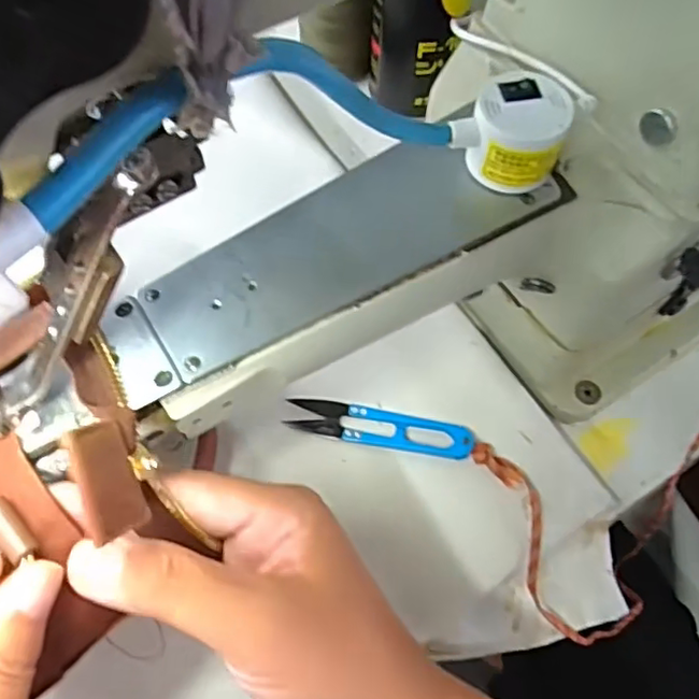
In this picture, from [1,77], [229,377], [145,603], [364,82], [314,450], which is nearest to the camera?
[1,77]

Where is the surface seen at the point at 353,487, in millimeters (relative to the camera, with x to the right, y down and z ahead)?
(2, 73, 342)

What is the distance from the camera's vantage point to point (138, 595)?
19.8 cm

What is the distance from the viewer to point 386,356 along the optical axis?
375mm

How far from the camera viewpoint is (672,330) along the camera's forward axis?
39.7 centimetres

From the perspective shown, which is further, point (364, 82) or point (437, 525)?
point (364, 82)

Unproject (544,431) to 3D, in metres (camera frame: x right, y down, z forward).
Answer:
(0.107, 0.045, 0.357)

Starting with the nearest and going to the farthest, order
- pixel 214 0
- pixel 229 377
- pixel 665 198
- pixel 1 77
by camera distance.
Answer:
pixel 1 77 < pixel 214 0 < pixel 229 377 < pixel 665 198

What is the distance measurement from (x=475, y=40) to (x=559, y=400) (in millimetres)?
202

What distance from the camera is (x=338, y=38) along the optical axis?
0.458 meters

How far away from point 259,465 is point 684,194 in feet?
0.784

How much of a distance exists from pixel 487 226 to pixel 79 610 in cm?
19.9

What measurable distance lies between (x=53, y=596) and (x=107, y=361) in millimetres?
76

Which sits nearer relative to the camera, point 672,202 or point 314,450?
point 672,202

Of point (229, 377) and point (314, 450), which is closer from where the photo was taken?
point (229, 377)

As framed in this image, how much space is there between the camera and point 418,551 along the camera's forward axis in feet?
1.081

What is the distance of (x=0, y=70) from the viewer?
85 mm

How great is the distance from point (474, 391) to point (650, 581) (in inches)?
9.76

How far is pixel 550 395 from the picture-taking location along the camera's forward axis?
1.252 feet

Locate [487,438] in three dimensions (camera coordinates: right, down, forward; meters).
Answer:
(0.075, 0.048, 0.355)

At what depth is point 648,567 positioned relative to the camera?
49.0 cm

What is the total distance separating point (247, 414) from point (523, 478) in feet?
0.501

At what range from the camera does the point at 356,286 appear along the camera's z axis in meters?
0.246
